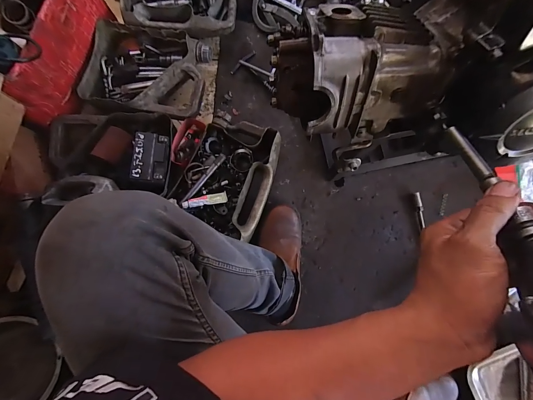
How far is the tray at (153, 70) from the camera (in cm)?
69.6
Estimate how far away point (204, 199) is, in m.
0.626
